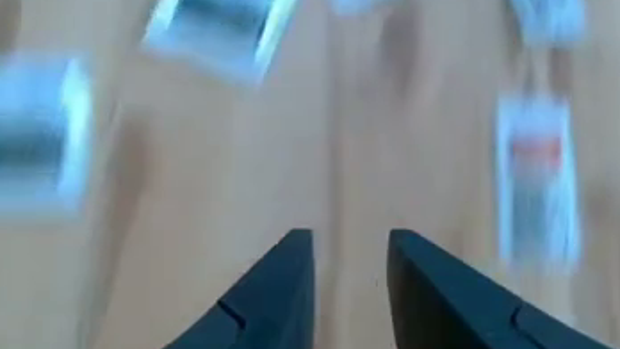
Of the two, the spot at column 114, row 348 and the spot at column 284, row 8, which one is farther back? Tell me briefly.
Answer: The spot at column 284, row 8 is the farther one.
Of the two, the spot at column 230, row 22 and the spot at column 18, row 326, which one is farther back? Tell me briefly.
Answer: The spot at column 230, row 22 is the farther one.
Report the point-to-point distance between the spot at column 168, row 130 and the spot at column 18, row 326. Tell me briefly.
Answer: 8.7 centimeters or so.
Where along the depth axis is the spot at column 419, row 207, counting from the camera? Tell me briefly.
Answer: Roughly 22.7 centimeters.
